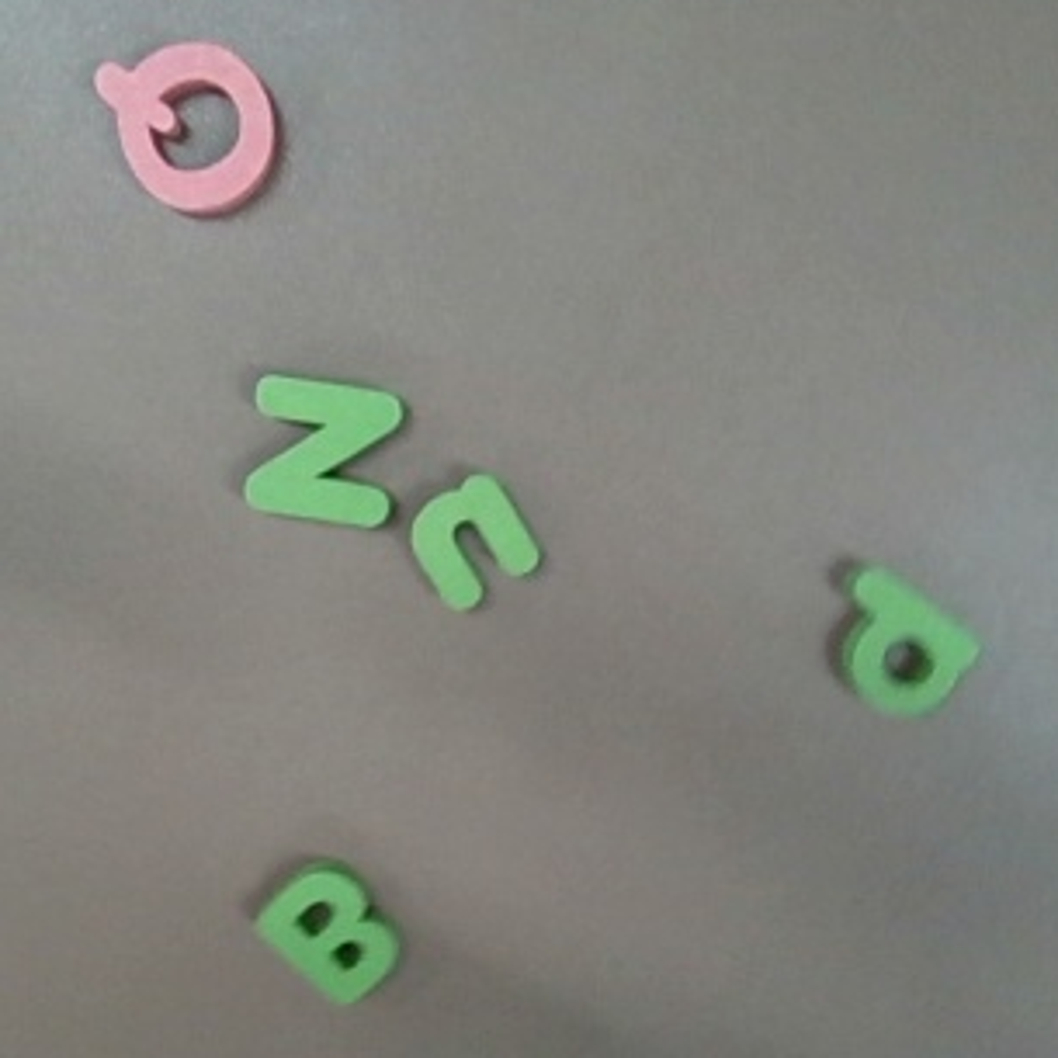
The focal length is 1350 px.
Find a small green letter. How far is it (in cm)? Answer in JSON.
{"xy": [320, 920], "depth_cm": 32.4}
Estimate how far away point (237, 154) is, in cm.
27.9
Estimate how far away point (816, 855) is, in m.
0.317
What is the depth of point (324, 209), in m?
0.288
